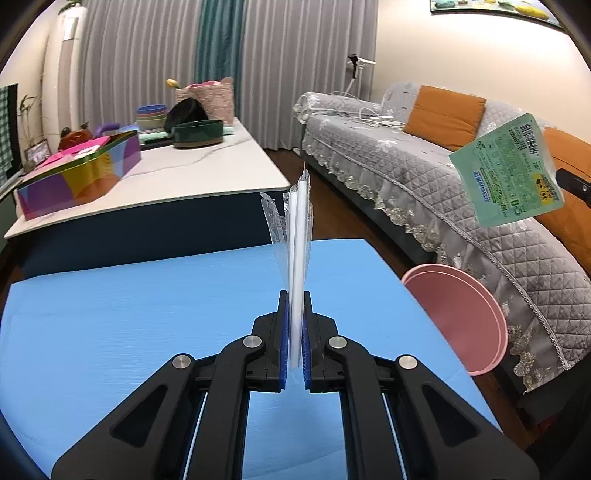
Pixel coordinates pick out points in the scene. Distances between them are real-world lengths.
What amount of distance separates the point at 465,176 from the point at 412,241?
23.38 inches

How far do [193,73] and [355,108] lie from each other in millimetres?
1396

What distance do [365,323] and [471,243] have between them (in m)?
0.474

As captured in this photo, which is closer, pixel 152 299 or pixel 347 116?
pixel 152 299

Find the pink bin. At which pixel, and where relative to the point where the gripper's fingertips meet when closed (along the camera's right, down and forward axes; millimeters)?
(458, 317), offset (364, 137, 261)

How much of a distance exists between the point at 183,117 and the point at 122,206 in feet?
1.467

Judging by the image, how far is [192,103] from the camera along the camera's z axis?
21.29 inches

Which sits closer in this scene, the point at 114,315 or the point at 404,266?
the point at 114,315

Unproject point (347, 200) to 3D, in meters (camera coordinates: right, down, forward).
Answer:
(0.295, -0.229, 1.257)

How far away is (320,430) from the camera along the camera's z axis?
148mm

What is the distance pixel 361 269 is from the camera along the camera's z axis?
0.328 metres

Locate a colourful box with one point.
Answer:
(79, 173)

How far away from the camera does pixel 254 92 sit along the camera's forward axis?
170.0 centimetres

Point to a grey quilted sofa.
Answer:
(425, 173)

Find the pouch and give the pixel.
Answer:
(508,171)

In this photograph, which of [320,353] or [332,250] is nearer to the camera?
[320,353]

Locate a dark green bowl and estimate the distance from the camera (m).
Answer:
(200, 133), 0.483 m

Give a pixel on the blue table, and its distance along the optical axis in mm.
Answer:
[129,314], 219 mm

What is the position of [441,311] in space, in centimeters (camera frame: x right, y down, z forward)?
(33.3, 16.1, 42.6)

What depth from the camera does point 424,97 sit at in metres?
1.069

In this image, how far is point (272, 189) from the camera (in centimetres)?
30.1

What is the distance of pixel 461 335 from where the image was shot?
37.8cm

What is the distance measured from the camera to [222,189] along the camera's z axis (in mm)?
287
